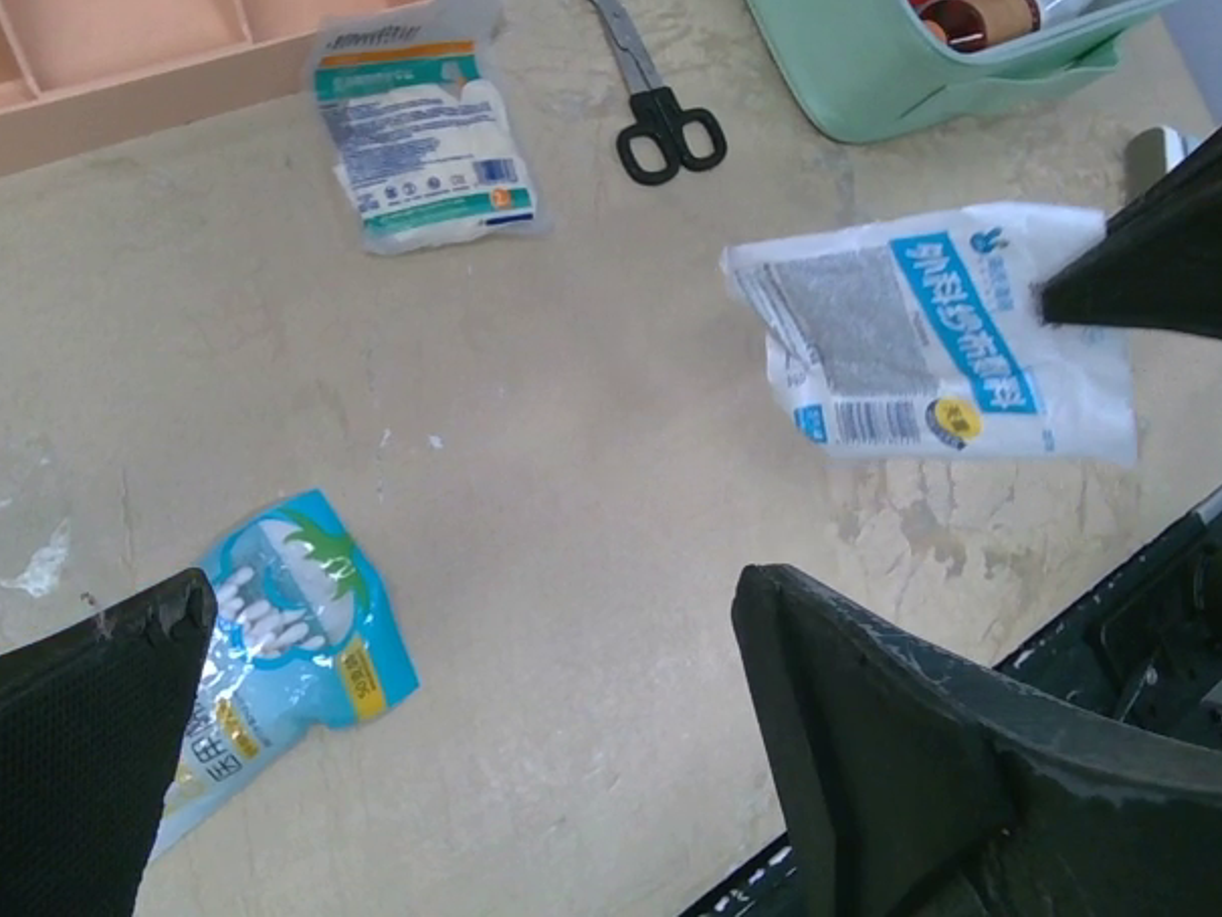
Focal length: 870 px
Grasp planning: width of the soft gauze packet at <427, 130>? 8.3 cm
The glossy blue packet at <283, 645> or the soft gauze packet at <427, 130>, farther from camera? the soft gauze packet
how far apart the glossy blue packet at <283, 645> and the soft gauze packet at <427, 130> 22.8 cm
